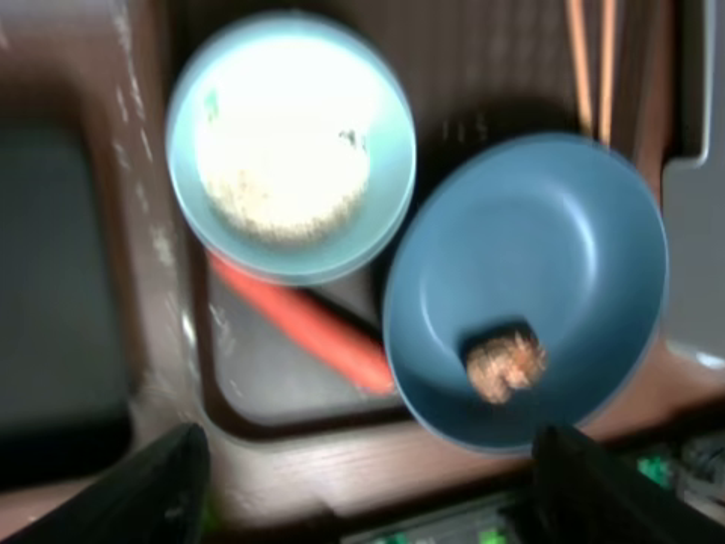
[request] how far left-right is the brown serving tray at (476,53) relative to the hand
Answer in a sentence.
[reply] It comes to 0.062 m right.
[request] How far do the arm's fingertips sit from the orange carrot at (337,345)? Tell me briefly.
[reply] About 0.209 m from the orange carrot at (337,345).
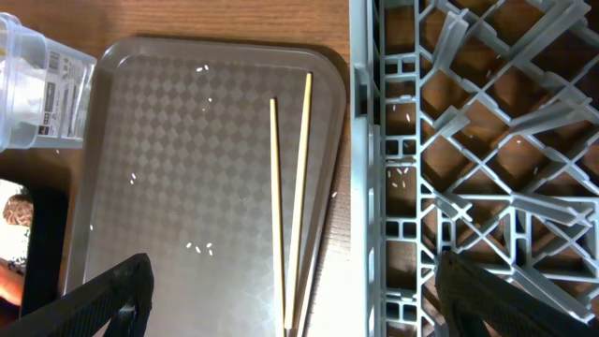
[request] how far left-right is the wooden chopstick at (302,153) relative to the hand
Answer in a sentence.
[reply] It comes to 0.004 m right.
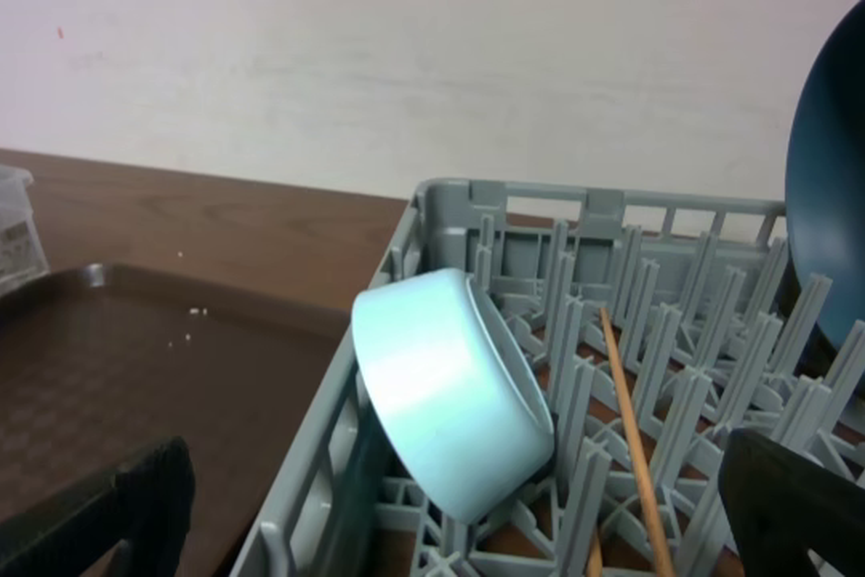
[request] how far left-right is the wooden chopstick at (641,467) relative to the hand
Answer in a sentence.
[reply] It comes to 0.099 m right.
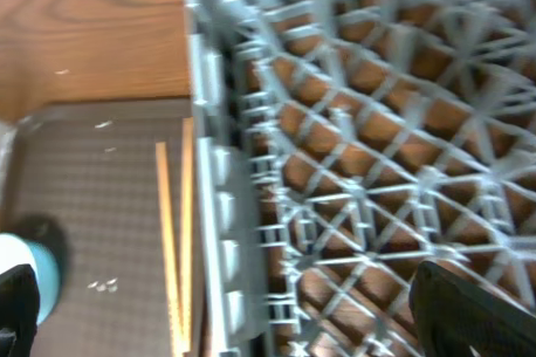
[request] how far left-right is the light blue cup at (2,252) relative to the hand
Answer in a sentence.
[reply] It comes to 0.262 m left.
